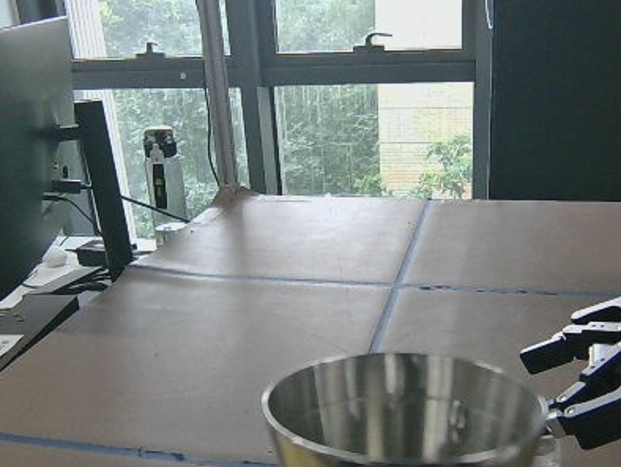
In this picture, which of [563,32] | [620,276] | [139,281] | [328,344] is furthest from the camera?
[563,32]

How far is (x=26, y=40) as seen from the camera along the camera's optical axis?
0.99 metres

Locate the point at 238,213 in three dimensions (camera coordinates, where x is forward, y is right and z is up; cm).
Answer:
(132.2, -12.8, 3.5)

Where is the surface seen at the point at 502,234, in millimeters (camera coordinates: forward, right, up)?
(1144, 302, -1)

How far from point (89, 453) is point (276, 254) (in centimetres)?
50.1

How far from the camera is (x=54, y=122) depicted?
1.12m

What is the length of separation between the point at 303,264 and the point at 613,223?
0.51 m

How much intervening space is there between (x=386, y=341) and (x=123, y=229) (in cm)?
53.0

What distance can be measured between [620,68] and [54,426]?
51.72 inches

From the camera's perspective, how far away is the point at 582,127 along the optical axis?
5.162ft

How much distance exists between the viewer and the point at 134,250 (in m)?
1.23

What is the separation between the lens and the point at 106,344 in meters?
0.86

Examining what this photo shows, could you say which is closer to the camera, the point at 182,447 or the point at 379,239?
the point at 182,447

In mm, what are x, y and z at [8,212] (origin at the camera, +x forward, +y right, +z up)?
(937, -377, 26)

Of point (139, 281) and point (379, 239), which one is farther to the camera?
point (379, 239)

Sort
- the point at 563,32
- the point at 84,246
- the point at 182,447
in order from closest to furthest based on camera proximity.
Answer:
the point at 182,447, the point at 84,246, the point at 563,32

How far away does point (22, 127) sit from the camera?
976 millimetres

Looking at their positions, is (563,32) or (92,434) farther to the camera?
(563,32)

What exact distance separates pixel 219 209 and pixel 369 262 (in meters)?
0.40

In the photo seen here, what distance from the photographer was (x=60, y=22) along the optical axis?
115.5 cm

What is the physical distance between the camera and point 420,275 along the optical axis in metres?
1.01

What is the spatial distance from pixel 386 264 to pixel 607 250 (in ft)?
1.06

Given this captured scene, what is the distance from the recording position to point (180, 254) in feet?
3.73
